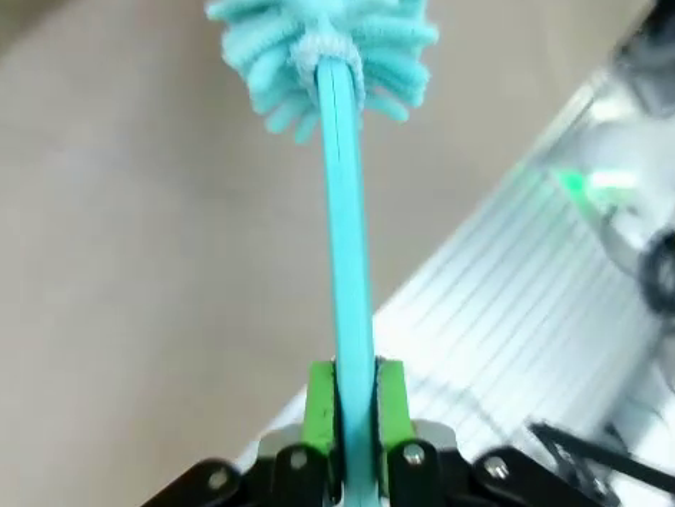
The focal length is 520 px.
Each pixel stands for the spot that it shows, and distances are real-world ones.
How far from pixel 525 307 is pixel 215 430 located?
1.527ft

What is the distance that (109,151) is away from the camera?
1.322ft

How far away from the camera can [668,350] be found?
30.36 inches

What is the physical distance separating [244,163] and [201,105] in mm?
64

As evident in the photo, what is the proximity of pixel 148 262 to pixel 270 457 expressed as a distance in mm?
338

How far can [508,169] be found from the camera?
0.524 m

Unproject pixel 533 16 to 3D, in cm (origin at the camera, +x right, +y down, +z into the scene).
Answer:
(23.1, -27.5, 53.5)

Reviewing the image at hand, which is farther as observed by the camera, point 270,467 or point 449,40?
point 449,40

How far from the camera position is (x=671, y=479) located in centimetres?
38.3

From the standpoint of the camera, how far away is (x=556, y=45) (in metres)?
0.547

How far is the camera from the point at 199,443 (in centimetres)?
43.1

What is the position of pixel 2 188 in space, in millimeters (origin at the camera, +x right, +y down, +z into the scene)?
(-283, -54, 374)

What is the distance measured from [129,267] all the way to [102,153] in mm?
98

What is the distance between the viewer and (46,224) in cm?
38.7

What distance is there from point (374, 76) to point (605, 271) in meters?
0.728

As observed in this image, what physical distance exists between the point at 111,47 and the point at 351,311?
389 millimetres

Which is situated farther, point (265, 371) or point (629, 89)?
point (629, 89)

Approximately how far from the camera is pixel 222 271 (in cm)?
43.5

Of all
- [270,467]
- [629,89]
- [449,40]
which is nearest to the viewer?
[270,467]

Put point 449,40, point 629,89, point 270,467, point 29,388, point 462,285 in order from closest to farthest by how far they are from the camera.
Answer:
point 270,467 → point 29,388 → point 449,40 → point 462,285 → point 629,89

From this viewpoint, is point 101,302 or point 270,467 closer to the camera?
point 270,467

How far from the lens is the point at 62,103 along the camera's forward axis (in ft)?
1.274

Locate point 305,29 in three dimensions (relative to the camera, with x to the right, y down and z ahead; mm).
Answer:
(-9, -63, 136)
